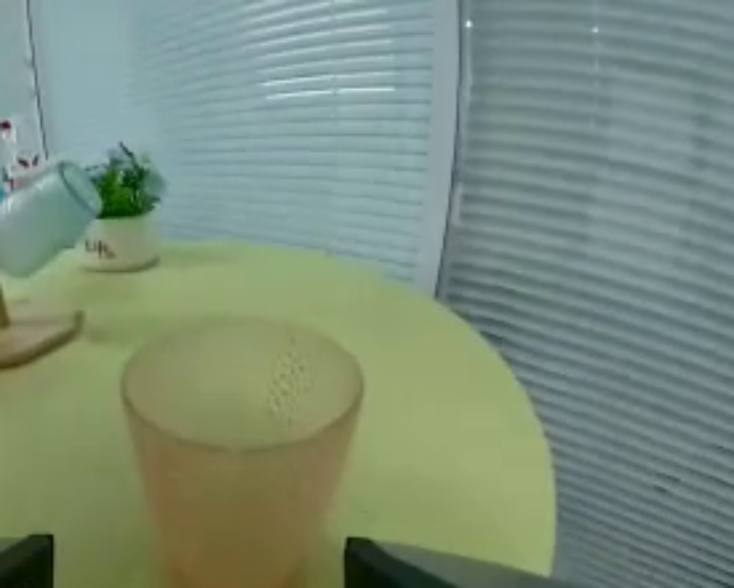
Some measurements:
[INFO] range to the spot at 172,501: 10.6 cm
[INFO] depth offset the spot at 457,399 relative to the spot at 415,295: -20.3 cm
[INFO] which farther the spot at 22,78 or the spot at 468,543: The spot at 22,78
